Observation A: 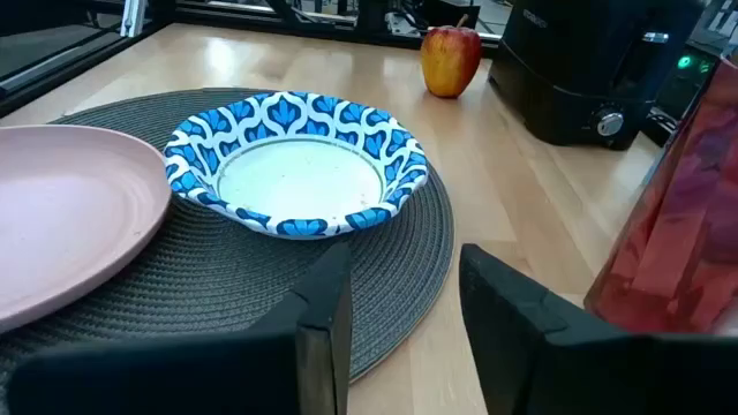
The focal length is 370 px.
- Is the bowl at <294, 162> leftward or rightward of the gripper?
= left
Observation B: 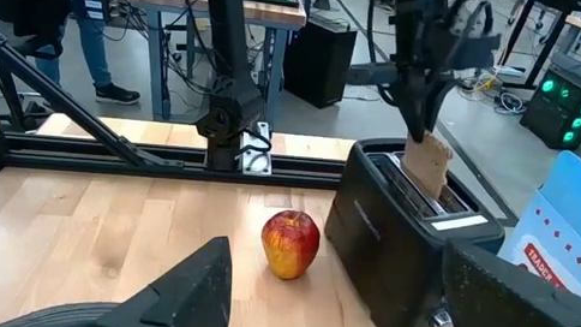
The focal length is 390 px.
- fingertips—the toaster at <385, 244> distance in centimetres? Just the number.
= 37.8
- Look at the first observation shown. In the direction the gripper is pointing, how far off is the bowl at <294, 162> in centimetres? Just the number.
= 20.1
